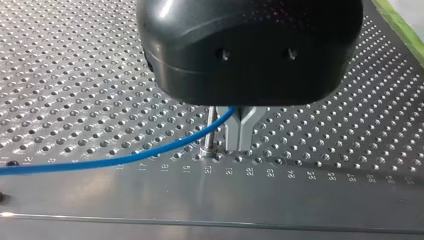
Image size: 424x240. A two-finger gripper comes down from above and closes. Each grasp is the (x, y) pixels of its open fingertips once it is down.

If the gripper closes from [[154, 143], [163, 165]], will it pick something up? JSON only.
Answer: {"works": true}

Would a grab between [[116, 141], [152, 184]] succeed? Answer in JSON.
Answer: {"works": true}

